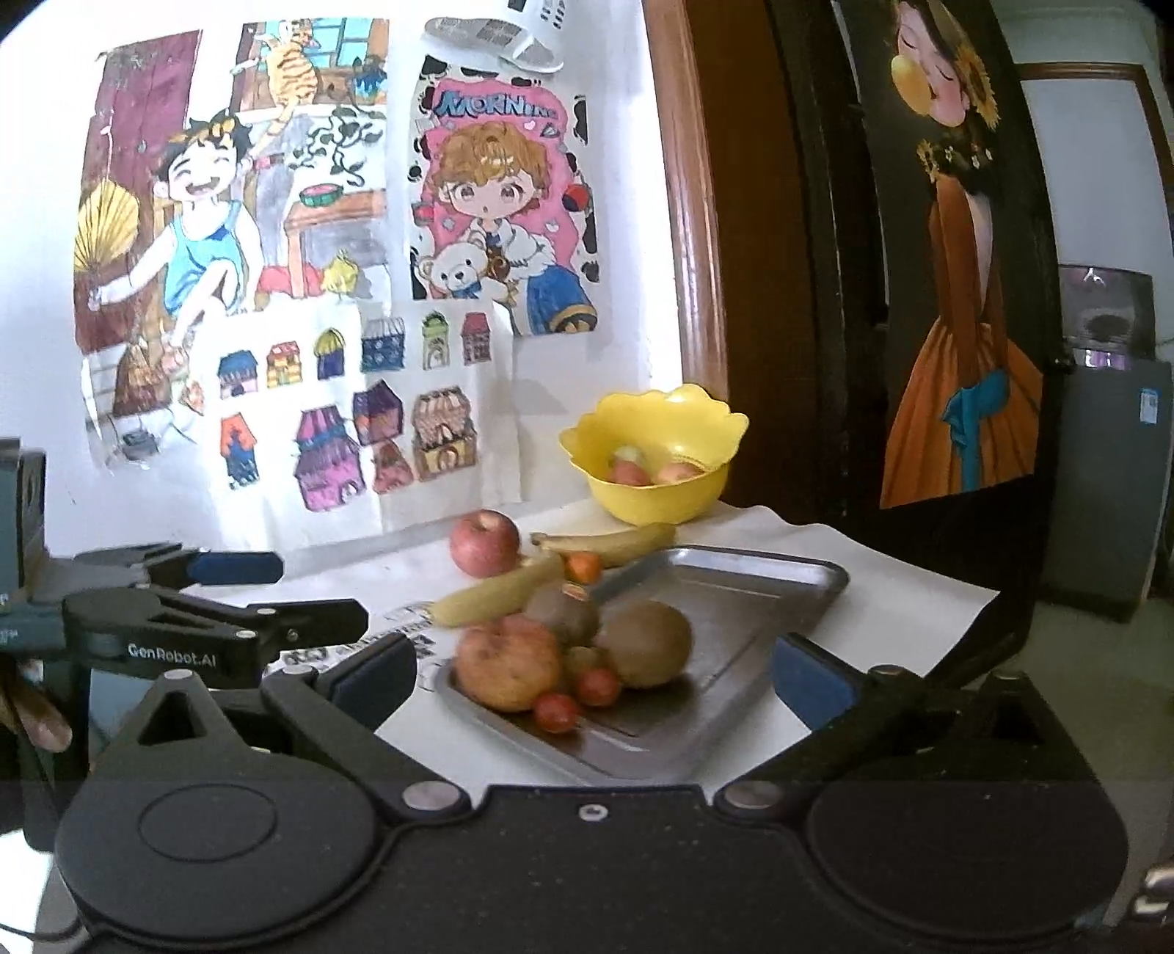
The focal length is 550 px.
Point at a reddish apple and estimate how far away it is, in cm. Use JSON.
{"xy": [483, 541], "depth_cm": 53.2}
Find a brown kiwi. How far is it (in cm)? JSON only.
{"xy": [646, 641], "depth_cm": 33.6}
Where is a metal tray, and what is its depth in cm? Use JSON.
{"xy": [739, 597], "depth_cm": 45.5}
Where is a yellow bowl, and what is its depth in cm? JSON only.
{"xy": [682, 425], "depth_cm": 71.9}
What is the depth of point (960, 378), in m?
0.862
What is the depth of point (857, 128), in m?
0.681
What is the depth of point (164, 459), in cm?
44.6
